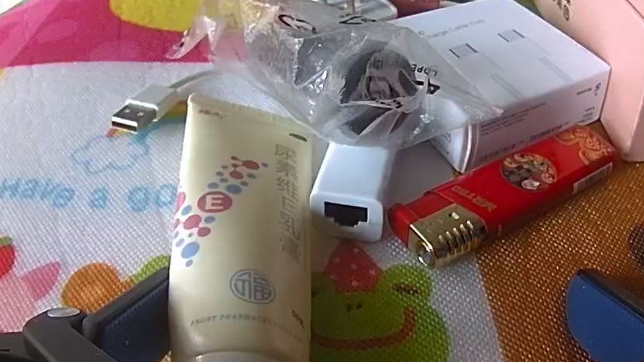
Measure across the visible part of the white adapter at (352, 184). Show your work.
Actual span ≈ 2.6 cm
Edge pixels: (343, 236), (359, 146)
Span in the image = √((359 - 343)² + (236 - 146)²) = 91 px
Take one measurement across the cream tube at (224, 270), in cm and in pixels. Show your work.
Actual span ≈ 2.9 cm
Edge pixels: (169, 270), (310, 272)
Span in the image = √((310 - 169)² + (272 - 270)²) = 141 px
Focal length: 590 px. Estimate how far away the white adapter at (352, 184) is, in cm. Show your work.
Depth = focal length × actual span / span in the image = 590 × 2.6 / 91 = 16.9 cm
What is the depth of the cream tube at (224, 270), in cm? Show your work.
Depth = focal length × actual span / span in the image = 590 × 2.9 / 141 = 12.1 cm
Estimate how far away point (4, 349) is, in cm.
8.1
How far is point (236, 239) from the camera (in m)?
0.11
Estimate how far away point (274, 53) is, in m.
0.18
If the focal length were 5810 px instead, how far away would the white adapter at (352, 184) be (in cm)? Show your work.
Depth = focal length × actual span / span in the image = 5810 × 2.6 / 91 = 166.0 cm
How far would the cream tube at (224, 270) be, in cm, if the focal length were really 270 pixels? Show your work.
Depth = focal length × actual span / span in the image = 270 × 2.9 / 141 = 5.6 cm
